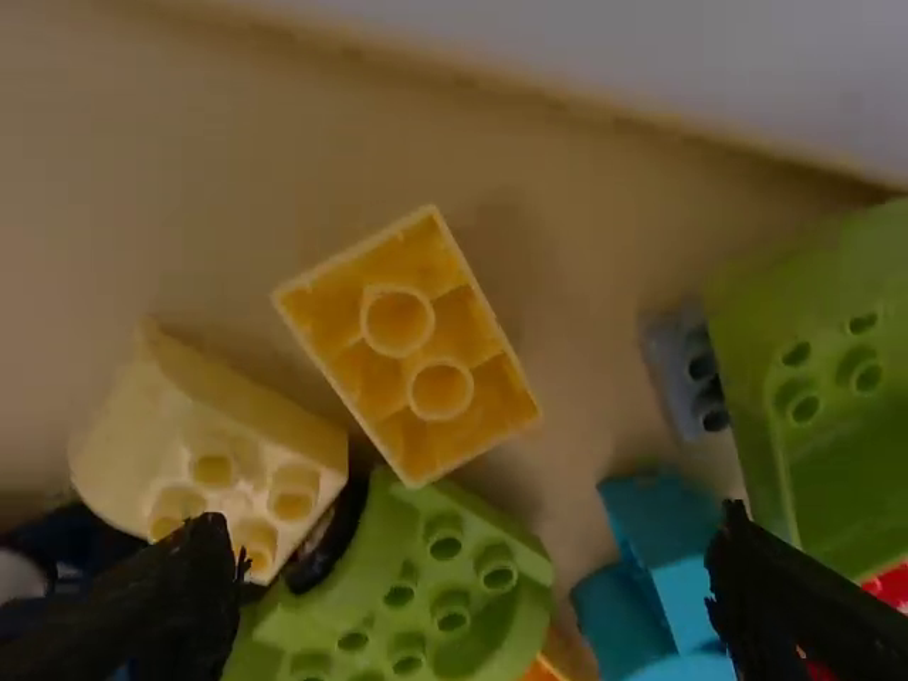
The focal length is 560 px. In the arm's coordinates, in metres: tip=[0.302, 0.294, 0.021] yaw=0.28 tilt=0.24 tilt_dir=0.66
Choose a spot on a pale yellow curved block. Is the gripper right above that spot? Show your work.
Pale yellow curved block: at (212, 453)
Going straight down, the gripper lands at: (447, 483)
Gap right in the picture: about -0.046 m
Gap up in the picture: about 0.007 m
Picture right, in the arm's axes = (cos(yaw), sin(yaw)) = (cos(0.28), sin(0.28)) = (0.961, 0.276)
Picture up, in the arm's axes = (-sin(yaw), cos(yaw)) = (-0.276, 0.961)
Move = gap right * picture right + gap up * picture up = -0.046 * (0.961, 0.276) + 0.007 * (-0.276, 0.961) = (-0.046, -0.006) m
Goal = tip + move = (0.302, 0.294) + (-0.046, -0.006) = (0.256, 0.288) m
Length of the move = sqrt((-0.046)^2 + (-0.006)^2) = 0.046 m
Lined up (within 0.02 m)? 0.046 >= 0.02, so no
